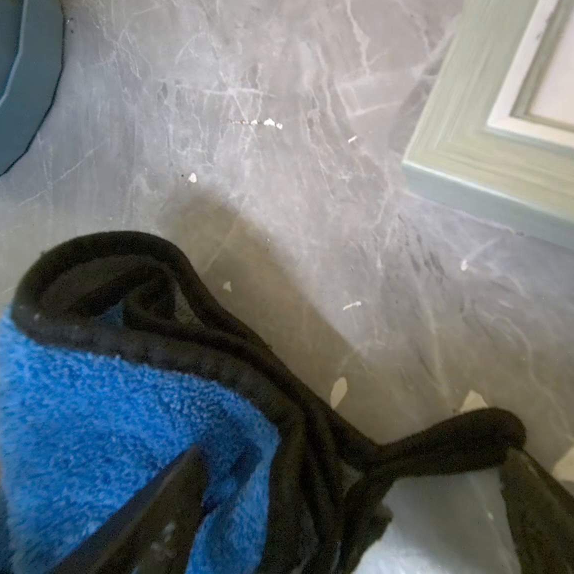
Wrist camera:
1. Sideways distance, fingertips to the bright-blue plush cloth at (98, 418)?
6.7 centimeters left to line up with the bright-blue plush cloth at (98, 418).
